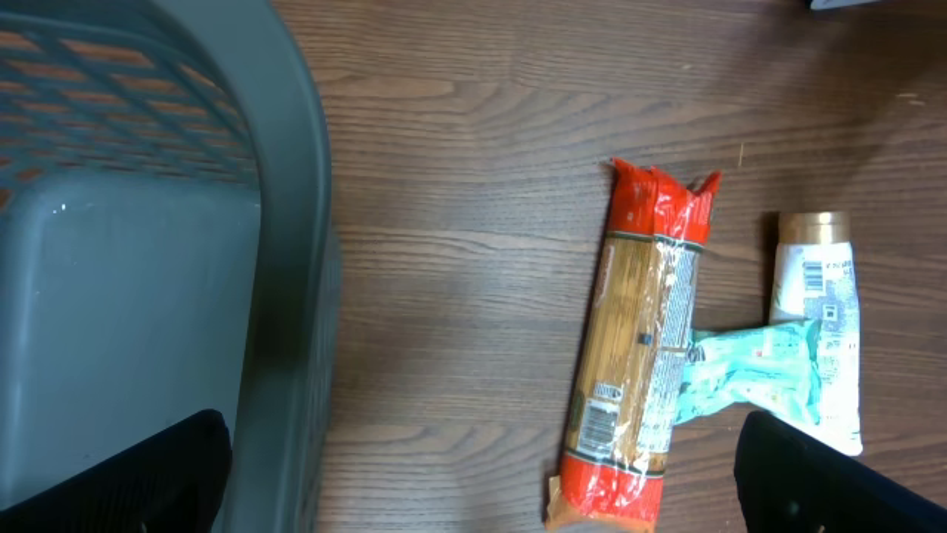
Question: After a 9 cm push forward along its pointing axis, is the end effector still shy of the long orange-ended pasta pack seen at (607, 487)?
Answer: Yes.

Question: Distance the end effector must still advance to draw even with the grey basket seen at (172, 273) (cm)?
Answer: About 25.2 cm.

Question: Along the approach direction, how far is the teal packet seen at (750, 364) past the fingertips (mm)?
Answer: I'd say 244 mm.

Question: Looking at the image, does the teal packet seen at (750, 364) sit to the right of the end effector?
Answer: Yes.

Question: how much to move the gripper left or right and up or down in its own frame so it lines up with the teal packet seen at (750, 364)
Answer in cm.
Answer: Aligning the claw with the teal packet seen at (750, 364) in the gripper frame takes 22.4 cm right and 16.9 cm down.

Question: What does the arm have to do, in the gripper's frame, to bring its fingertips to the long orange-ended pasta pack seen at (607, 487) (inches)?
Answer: Move the gripper 4.1 in right, 9.8 in down and 7.5 in forward.

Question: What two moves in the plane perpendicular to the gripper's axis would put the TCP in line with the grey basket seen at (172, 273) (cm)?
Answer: In the gripper frame, pointing the fingers straight at the grey basket seen at (172, 273) calls for a shift of 23.0 cm left and 9.1 cm down.

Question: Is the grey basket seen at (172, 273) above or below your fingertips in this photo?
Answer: The grey basket seen at (172, 273) appears above the fingertips in the photo.

